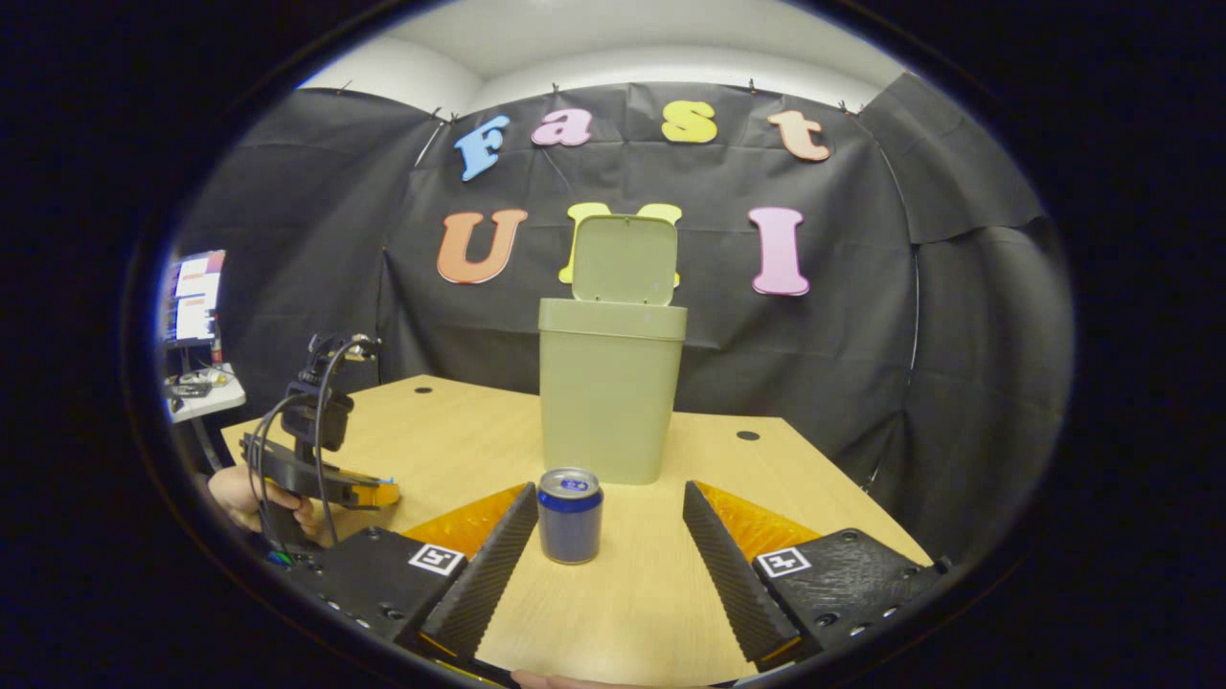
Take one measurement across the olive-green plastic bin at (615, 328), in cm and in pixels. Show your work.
Real size ≈ 18.4 cm
Edges: (540, 340), (680, 355)
Size in pixels = √((680 - 540)² + (355 - 340)²) = 141 px
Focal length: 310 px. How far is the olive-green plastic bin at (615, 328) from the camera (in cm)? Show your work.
Distance = focal length · real size / size in pixels = 310 · 18.4 / 141 = 40.5 cm
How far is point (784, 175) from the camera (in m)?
0.67
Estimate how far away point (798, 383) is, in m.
0.74
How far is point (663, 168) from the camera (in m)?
0.79
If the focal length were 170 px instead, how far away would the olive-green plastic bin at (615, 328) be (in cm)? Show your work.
Distance = focal length · real size / size in pixels = 170 · 18.4 / 141 = 22.2 cm
